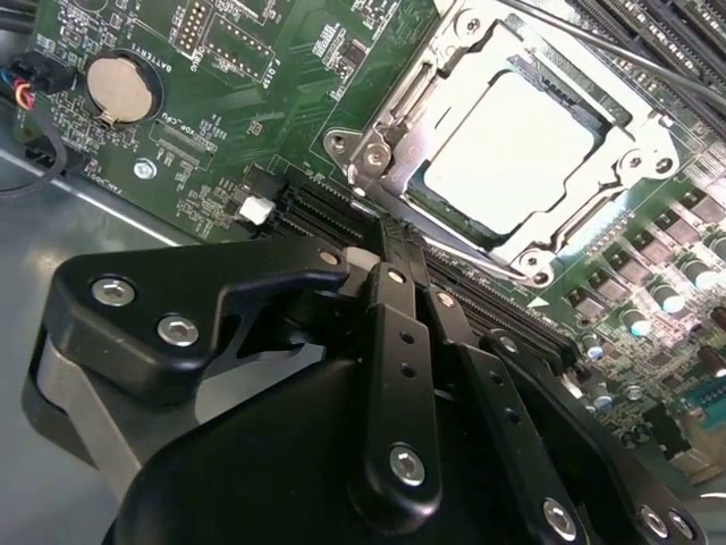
Is point (697, 223) farther from the camera than point (702, 396), or is it the other way around? Point (702, 396) is deeper.
Need the farther of point (555, 488) and point (467, 169) from the camera. Point (467, 169), it's more distant.
Give the 3D distance separating point (268, 72) and point (639, 82). Around 11.3 centimeters.
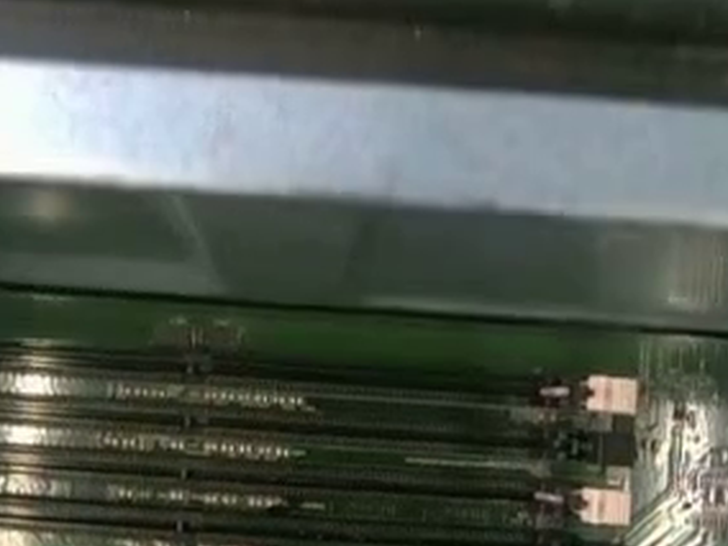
Is point (132, 278) farther from the camera than point (429, 152), or is it the other way around? Point (132, 278) is deeper.
Give the 3D distance separating point (606, 316) and point (324, 426). Around 5.8 centimeters.
